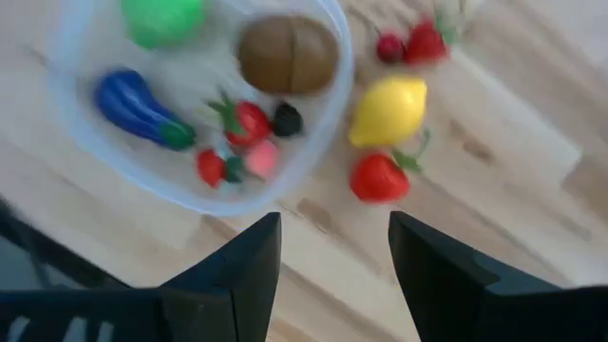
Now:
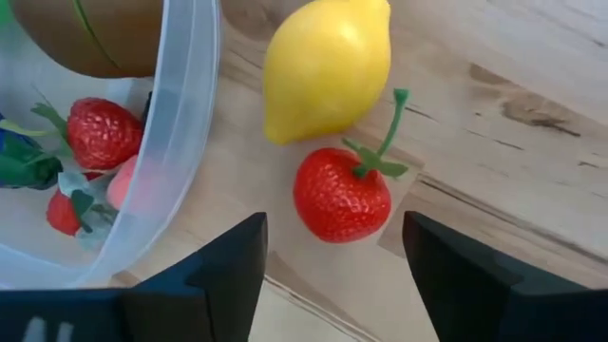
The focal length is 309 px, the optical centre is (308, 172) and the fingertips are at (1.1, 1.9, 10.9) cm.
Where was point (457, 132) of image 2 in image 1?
[440, 153]
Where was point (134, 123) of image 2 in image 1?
[267, 121]
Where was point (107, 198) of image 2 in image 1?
[249, 162]
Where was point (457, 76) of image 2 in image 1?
[445, 125]
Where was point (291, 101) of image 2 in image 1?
[372, 124]
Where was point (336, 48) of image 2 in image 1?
[402, 106]
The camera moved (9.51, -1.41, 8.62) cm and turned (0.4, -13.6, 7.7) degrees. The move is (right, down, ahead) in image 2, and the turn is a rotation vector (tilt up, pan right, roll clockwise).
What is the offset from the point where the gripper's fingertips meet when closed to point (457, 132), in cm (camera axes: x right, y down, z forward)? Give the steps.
In image 1: (440, 153)
Lens distortion: small
Corrected for the turn = (440, 153) rotated by (-0.4, 13.6, -7.7) degrees = (534, 127)
Shift in x = 534 − 457 = 77 px
Pixels from centre = 534 − 308 = 226 px
Depth = (focal length × move right − pixels from centre × move ahead) / shift = (309 × 9.51 − 226 × 8.62) / 77 = (2938.59 − 1948.12) / 77 = 990.47 / 77 = 12.9 cm
Right of the camera = (x − centre x) × depth / focal length = (457 − 308) × 12.9 / 309 = 6.2 cm
Down from the camera = (y − centre y) × depth / focal length = (132 − 172) × 12.9 / 309 = -1.7 cm
From the fingertips = (right, down, depth) − fingertips = (6.2, -1.7, 12.9) − (1.1, 1.9, 10.9) = (5.1, -3.6, 2.0) cm
Is that point where the fingertips would close? no
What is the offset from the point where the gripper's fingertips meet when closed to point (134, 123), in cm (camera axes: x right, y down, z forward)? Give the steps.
In image 1: (267, 121)
Lens distortion: small
Corrected for the turn = (267, 121) rotated by (-0.4, 13.6, -7.7) degrees = (334, 124)
Shift in x = 334 − 134 = 200 px
Pixels from centre = 334 − 308 = 26 px
Depth = (focal length × move right − pixels from centre × move ahead) / shift = (309 × 9.51 − 26 × 8.62) / 200 = (2938.59 − 224.12) / 200 = 2714.47 / 200 = 13.6 cm
Right of the camera = (x − centre x) × depth / focal length = (134 − 308) × 13.6 / 309 = -7.7 cm
Down from the camera = (y − centre y) × depth / focal length = (123 − 172) × 13.6 / 309 = -2.2 cm
From the fingertips = (right, down, depth) − fingertips = (-7.7, -2.2, 13.6) − (1.1, 1.9, 10.9) = (-8.8, -4.1, 2.7) cm
Is that point where the fingertips would close? no
